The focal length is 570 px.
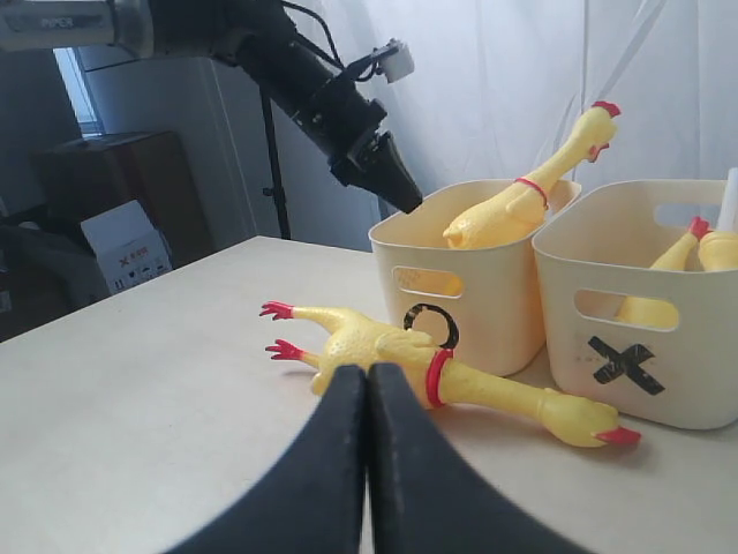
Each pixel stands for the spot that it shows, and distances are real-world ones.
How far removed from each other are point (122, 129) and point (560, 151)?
2.27 meters

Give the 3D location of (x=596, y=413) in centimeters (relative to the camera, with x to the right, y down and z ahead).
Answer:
(17.6, 12.3, 43.8)

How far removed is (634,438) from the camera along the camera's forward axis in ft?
1.41

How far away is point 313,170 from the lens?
151.1 cm

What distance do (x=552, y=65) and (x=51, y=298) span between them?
72.96 inches

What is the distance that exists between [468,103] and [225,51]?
57.4 centimetres

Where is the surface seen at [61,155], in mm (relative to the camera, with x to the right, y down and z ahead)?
(-1115, -356, 2094)

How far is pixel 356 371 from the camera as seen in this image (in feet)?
0.36

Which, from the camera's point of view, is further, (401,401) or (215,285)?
(215,285)

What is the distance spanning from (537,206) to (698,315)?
231mm

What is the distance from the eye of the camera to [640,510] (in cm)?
39.2

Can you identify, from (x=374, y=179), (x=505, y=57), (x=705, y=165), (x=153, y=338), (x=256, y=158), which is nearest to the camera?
(x=374, y=179)

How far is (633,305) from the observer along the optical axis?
48.2 cm

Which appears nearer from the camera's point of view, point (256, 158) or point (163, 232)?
point (256, 158)

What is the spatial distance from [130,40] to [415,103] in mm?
694

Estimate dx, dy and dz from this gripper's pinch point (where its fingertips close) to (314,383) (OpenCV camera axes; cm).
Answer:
(-5.1, 9.6, 43.6)

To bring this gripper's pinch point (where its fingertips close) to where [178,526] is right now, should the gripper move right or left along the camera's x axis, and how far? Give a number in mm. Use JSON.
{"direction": "left", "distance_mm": 147}

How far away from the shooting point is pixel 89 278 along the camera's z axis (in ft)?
6.09

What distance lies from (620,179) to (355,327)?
0.48m

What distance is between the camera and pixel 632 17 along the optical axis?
706 millimetres

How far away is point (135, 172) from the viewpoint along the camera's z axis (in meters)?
2.06

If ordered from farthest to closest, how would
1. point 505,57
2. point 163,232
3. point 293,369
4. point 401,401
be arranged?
1. point 163,232
2. point 505,57
3. point 293,369
4. point 401,401

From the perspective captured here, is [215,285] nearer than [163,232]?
Yes

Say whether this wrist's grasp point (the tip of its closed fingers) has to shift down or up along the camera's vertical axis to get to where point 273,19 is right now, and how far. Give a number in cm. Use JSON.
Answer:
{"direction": "up", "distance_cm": 21.4}

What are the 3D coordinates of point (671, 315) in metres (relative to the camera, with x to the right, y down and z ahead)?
(0.233, 0.048, 0.439)

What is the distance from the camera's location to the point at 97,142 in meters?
2.20

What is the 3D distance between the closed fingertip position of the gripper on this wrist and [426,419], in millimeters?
31
